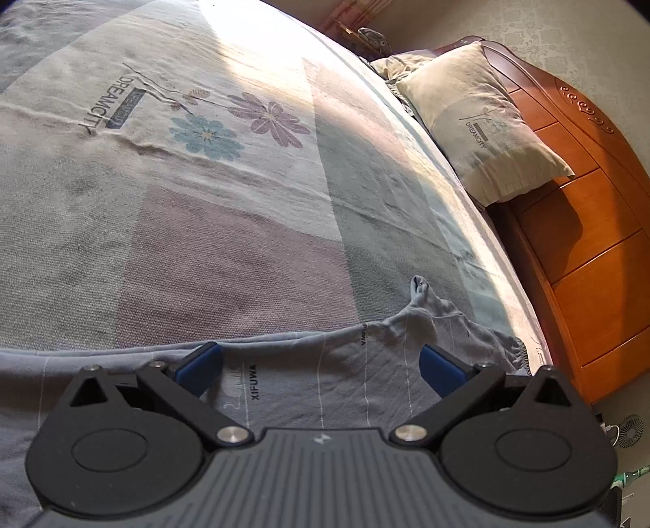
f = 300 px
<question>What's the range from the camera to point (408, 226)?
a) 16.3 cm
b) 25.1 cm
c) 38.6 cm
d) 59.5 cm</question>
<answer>c</answer>
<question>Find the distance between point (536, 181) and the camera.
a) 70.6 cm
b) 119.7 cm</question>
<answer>a</answer>
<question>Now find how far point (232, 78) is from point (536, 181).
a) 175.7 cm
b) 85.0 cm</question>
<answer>b</answer>
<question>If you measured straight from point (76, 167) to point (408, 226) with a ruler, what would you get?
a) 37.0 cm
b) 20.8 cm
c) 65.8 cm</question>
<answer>a</answer>
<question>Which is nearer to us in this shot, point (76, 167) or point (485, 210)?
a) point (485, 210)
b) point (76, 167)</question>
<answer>b</answer>
